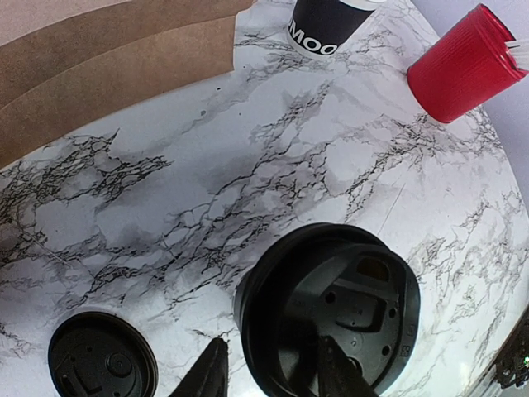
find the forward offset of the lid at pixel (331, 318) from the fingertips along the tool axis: It's 0.8cm.
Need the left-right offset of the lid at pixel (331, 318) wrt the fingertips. Estimate: 2.2cm right.
